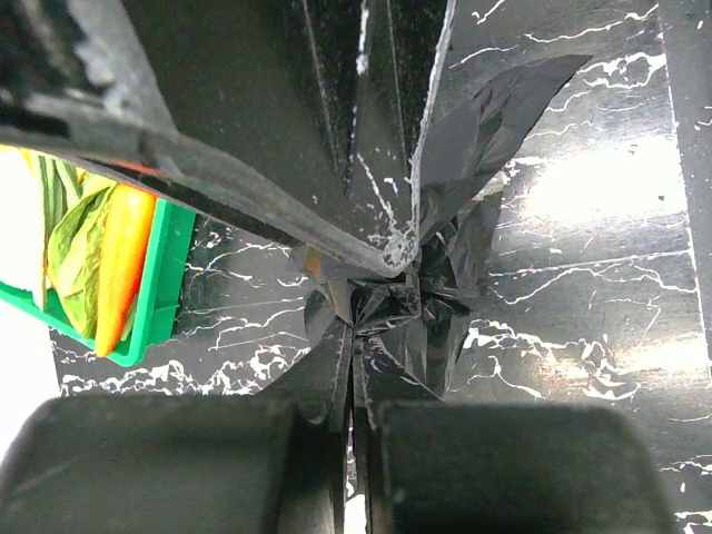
3D distance between the spot at pixel (467,343) and the spot at pixel (691,221):
18.8 centimeters
the spot at pixel (277,191) distance from viewpoint:
6.7 centimeters
the spot at pixel (574,279) to the spot at pixel (603,264) straight line:
2.4 centimeters
the spot at pixel (326,125) z distance from camera:
7.8 centimeters
the spot at pixel (326,125) / the spot at pixel (277,191) distance:
1.9 centimeters
depth reading for the spot at pixel (691,221):
31.3 centimeters
